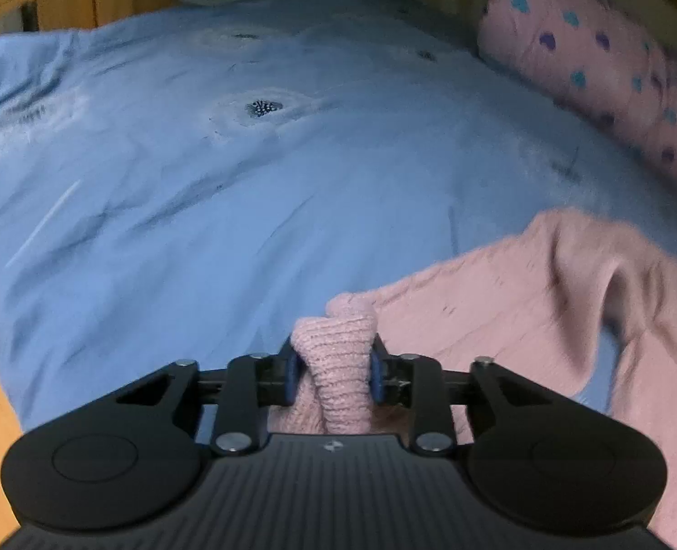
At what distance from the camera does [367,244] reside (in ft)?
0.77

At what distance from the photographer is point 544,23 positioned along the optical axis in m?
0.50

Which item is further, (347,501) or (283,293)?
(283,293)

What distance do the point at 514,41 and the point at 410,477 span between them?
873 millimetres

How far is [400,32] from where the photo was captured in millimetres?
657

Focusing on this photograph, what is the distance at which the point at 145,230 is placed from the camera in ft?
0.70

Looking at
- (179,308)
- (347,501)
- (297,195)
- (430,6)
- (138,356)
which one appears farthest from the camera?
(430,6)

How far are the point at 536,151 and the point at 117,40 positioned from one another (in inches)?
28.54

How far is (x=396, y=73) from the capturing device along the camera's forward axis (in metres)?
0.46

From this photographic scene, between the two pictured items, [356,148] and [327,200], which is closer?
[327,200]

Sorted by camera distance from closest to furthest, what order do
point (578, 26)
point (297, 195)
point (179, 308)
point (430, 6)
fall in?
point (179, 308), point (297, 195), point (578, 26), point (430, 6)

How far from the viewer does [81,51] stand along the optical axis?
14.31 inches

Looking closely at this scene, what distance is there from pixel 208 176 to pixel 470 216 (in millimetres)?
221

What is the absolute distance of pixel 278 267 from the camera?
0.702 feet

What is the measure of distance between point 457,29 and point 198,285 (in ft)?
3.93

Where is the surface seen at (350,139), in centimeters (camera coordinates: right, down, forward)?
(1.2, -13.1, 31.2)

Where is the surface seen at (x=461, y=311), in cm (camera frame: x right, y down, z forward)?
(8.0, 2.4, 21.1)

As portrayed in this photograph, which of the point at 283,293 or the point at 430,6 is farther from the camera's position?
the point at 430,6

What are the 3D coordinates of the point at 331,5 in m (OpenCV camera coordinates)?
(-0.017, -0.724, 0.702)

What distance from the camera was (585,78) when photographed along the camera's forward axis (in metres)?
0.52

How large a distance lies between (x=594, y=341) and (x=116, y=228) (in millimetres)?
342

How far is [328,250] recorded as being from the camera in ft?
0.75

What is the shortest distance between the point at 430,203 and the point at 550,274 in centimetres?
12.1
